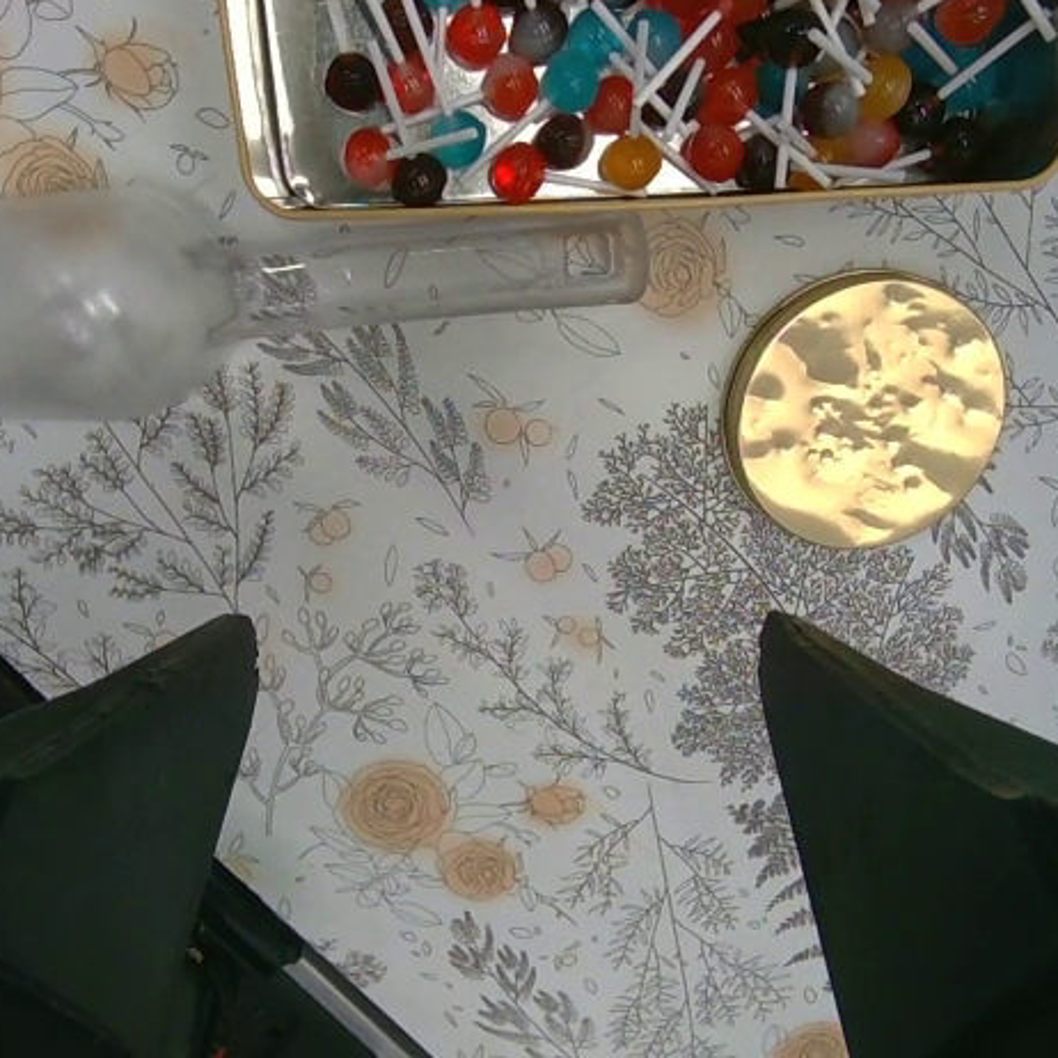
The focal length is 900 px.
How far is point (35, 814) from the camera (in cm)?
8.0
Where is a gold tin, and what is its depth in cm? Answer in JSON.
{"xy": [294, 131], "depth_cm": 23.9}
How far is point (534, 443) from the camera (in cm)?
27.4
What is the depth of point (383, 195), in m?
0.244
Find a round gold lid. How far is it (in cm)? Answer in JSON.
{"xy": [864, 406], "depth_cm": 26.4}
